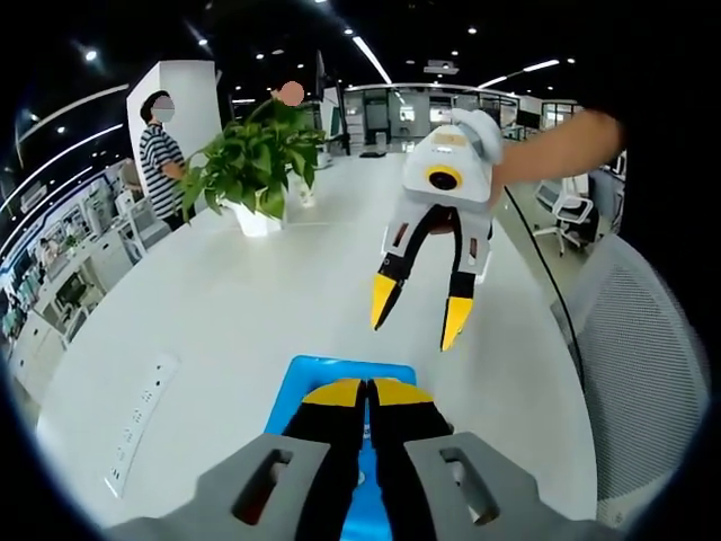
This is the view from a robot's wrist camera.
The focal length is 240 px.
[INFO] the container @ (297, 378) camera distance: 21.7 cm.
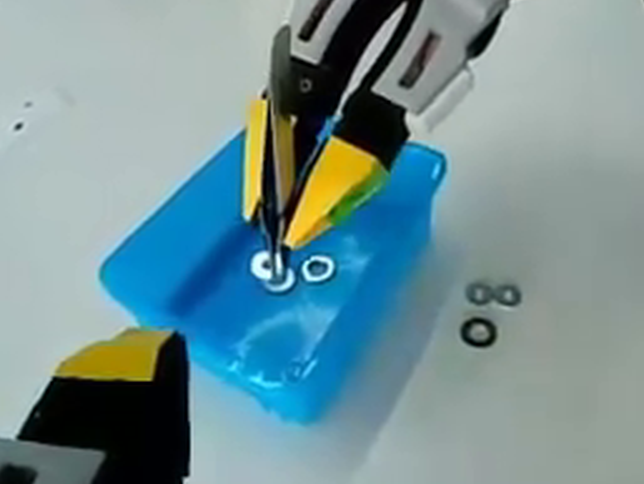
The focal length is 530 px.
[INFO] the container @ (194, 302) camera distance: 29.7 cm.
